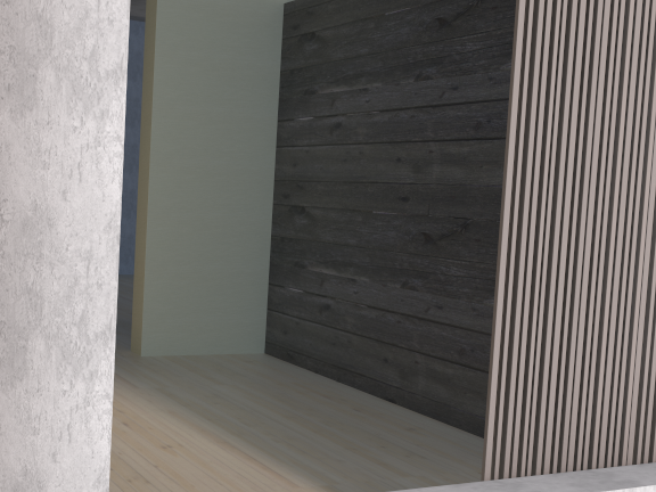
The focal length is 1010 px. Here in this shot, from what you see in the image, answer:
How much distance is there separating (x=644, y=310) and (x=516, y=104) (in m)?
0.77

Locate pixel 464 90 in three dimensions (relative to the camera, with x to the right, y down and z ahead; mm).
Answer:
(609, -695, 4524)

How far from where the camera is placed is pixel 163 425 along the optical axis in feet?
13.9

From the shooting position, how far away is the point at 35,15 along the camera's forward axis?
187 centimetres

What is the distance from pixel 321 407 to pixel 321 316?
944 millimetres

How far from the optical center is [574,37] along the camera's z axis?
274 centimetres

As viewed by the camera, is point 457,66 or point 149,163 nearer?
point 457,66

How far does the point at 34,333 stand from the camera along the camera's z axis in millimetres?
1906

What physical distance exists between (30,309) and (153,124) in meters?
4.07

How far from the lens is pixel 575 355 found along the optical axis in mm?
2850

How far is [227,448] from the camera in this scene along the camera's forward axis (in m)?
3.91

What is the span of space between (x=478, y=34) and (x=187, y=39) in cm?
211

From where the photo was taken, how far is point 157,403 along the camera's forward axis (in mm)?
4652

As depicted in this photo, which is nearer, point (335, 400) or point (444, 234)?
point (444, 234)

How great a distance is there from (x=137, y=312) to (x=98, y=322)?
4.11 meters

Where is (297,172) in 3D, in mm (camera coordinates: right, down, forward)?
(-176, -430, 5962)

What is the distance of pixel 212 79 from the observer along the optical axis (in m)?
6.01

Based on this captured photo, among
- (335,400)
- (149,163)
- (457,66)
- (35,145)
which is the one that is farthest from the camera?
(149,163)

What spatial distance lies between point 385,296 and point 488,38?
140 cm

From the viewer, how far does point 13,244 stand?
1.88m

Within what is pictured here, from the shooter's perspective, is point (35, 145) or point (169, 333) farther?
point (169, 333)

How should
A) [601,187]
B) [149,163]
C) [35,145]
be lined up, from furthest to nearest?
[149,163] > [601,187] > [35,145]

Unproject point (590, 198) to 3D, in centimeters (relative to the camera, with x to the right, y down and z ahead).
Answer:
(74, -13, 282)
